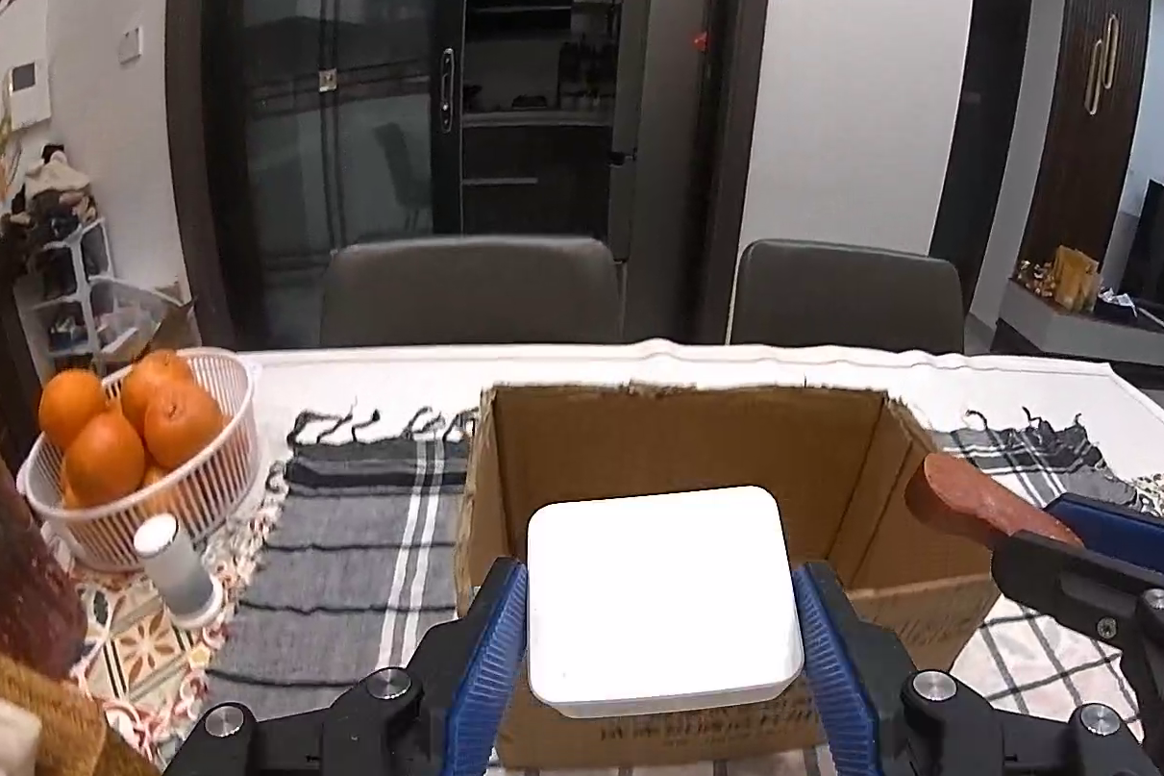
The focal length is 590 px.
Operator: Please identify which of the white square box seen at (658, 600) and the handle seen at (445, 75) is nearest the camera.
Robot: white square box
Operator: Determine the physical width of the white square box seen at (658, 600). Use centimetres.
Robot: 5.3
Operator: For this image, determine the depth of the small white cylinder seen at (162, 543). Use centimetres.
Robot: 27.0
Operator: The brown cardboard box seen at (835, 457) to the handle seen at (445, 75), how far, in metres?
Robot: 1.374
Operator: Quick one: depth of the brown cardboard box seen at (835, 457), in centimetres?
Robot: 35.3
